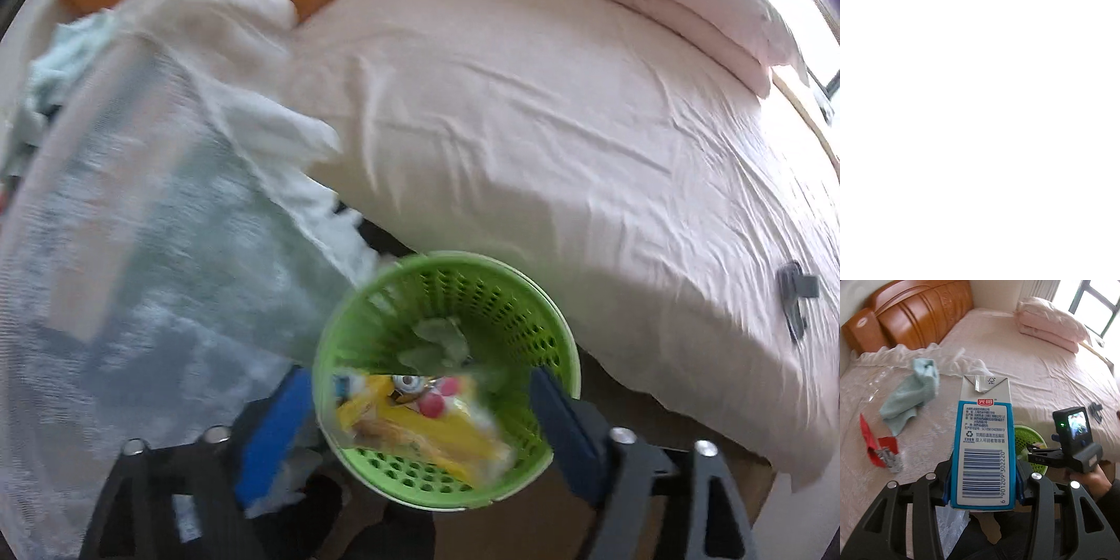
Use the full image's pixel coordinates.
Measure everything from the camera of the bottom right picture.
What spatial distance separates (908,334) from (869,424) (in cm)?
52.8

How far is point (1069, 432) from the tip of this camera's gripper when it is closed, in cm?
15.6

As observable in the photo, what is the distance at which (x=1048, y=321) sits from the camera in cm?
76.6

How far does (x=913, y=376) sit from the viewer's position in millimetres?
242

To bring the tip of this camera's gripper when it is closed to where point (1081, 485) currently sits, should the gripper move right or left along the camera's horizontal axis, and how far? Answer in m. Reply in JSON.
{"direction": "right", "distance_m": 0.062}

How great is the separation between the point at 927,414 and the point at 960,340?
839mm

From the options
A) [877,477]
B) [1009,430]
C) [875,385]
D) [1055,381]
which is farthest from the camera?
[1055,381]

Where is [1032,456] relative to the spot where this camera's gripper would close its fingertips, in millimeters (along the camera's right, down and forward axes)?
(104, 40, 120)

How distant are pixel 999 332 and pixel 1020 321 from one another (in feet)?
0.804

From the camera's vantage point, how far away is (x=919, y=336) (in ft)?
1.909

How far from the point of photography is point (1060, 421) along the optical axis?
0.643 ft

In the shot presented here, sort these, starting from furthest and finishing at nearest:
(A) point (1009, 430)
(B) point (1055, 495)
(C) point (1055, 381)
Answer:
(C) point (1055, 381) > (A) point (1009, 430) > (B) point (1055, 495)

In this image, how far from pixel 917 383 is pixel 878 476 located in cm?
20.5

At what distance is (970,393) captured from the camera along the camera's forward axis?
0.099 meters

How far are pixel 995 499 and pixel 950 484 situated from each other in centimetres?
3.1

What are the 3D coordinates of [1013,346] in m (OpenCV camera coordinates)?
(0.251, -0.560, 0.869)

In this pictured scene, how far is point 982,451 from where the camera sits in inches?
3.31

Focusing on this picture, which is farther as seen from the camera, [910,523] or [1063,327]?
[1063,327]

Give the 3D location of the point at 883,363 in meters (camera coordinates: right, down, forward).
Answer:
(-0.301, -0.175, 0.305)

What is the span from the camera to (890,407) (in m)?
0.215

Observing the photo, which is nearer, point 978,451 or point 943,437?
point 978,451

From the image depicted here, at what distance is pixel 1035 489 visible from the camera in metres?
0.067

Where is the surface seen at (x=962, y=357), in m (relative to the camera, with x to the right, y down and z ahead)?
(-0.045, -0.157, 0.306)

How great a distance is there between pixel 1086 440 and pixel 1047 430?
464mm

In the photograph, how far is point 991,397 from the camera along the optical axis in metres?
0.099

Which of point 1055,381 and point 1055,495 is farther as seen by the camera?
point 1055,381

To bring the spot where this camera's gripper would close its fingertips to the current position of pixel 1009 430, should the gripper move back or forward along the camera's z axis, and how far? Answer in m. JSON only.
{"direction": "back", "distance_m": 0.040}
